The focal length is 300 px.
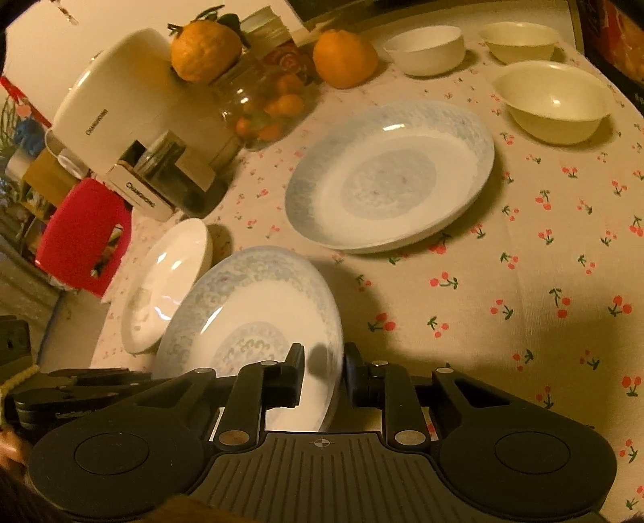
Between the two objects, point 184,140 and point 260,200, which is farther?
point 184,140

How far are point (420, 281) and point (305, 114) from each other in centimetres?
32.1

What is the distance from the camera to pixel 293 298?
0.181 meters

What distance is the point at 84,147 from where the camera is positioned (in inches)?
12.57

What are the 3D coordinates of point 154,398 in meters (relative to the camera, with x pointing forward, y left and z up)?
(0.069, 0.047, -0.033)

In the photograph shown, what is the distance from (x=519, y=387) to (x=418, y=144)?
0.209 meters

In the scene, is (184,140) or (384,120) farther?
(184,140)

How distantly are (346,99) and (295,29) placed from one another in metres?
0.193

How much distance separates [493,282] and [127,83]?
47.1 cm

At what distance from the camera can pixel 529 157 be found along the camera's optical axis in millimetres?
181

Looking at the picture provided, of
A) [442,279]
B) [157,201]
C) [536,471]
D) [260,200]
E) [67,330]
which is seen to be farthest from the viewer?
[67,330]

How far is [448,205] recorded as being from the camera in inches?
7.52

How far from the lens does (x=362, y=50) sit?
13.03 inches

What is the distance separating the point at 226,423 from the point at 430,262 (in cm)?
16.0

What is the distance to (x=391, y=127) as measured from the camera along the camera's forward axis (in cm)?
25.6

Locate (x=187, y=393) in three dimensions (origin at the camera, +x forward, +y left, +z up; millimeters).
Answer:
(75, 38, -32)

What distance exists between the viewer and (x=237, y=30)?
1.018ft

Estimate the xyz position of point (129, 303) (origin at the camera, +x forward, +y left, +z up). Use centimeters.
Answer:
(33.5, 25.4, -3.3)

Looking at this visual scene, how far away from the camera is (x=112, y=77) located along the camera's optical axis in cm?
26.1

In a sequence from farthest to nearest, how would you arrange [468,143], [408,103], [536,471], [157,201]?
[157,201] → [408,103] → [468,143] → [536,471]

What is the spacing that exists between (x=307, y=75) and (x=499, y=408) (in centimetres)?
51.9

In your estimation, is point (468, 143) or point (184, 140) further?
point (184, 140)

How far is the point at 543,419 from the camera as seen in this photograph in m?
0.053
